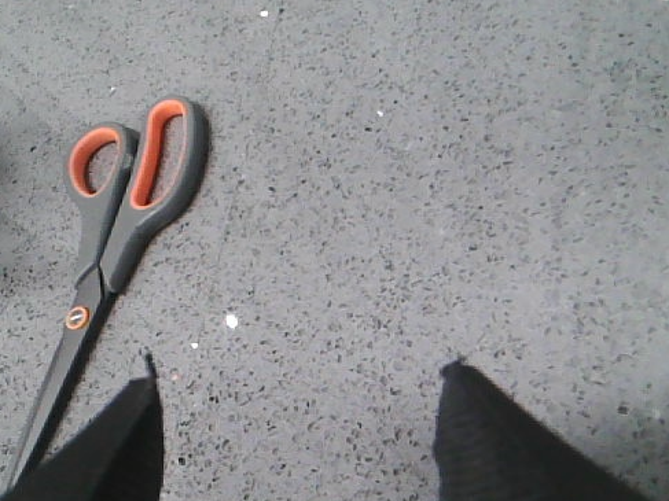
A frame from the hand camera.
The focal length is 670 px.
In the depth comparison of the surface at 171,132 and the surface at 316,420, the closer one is the surface at 316,420.
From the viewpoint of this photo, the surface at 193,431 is 25.5 cm away.
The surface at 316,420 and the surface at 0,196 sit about 22.9 cm from each other.
